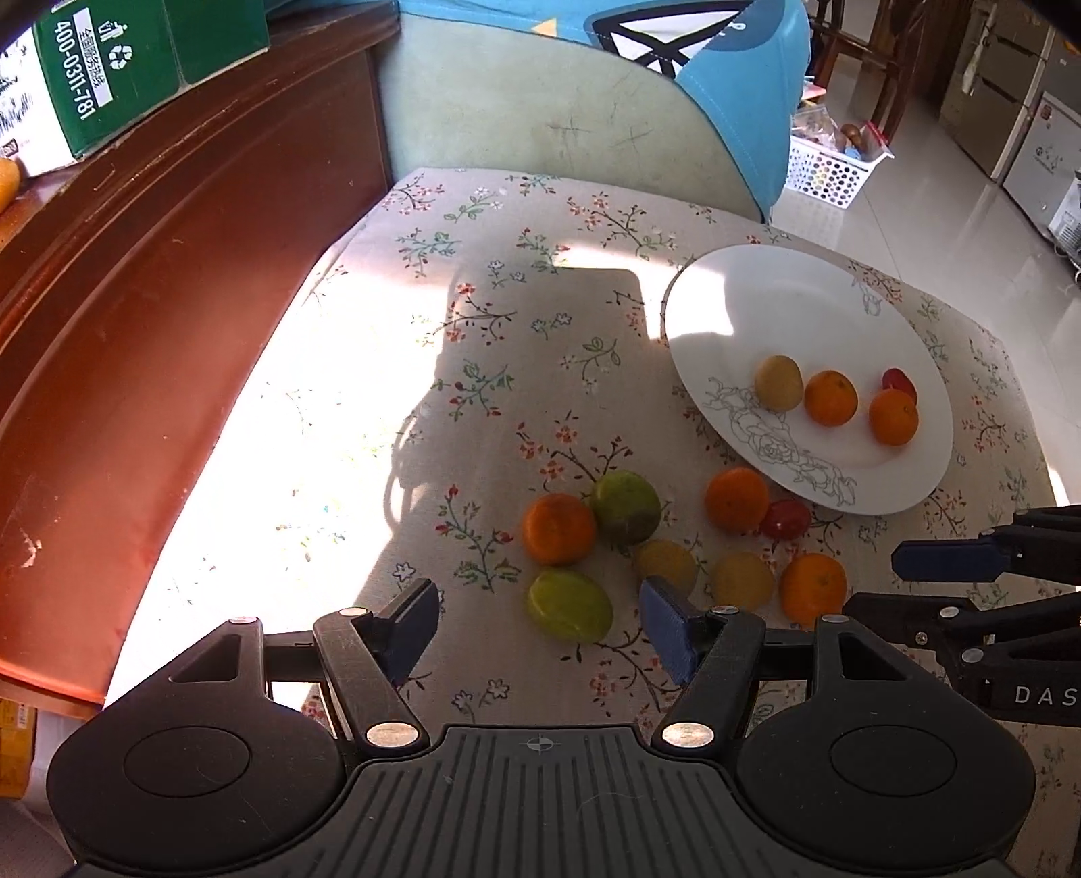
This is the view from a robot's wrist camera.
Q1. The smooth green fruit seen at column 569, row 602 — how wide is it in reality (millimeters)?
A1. Approximately 36 mm

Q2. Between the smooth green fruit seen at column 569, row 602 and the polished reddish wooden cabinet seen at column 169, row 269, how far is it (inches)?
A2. Approximately 9 in

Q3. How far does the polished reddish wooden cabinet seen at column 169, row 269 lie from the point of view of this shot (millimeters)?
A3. Approximately 179 mm

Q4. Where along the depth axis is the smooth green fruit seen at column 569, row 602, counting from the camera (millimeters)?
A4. Approximately 190 mm

